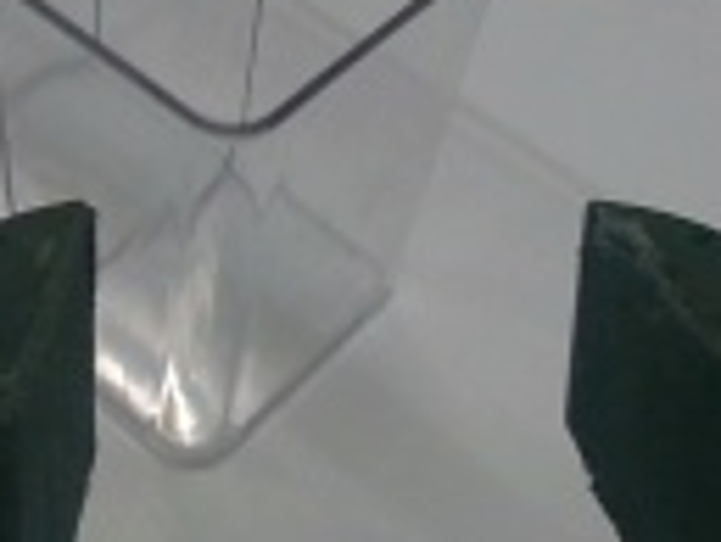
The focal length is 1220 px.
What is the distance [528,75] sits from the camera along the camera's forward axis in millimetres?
277

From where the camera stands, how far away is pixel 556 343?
23.5 cm

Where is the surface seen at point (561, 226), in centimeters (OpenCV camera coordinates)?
(4.0, -0.9, 25.3)

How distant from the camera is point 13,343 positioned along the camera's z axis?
0.253 feet

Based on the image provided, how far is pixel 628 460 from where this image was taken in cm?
9.3

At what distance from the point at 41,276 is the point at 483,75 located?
200 mm

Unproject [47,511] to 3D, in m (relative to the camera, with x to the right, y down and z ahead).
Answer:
(-0.020, 0.016, 0.078)

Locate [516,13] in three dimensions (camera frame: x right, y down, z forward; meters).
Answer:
(0.036, -0.061, 0.289)

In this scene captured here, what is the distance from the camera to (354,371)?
0.735 feet

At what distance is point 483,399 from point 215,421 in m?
0.054

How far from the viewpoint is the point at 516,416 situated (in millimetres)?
225

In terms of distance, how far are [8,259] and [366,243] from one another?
113 mm

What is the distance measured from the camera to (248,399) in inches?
7.87

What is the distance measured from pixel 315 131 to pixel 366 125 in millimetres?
16

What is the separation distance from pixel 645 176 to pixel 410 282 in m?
0.060

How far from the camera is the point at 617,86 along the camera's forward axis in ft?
0.914

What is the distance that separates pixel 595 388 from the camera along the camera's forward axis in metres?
0.098
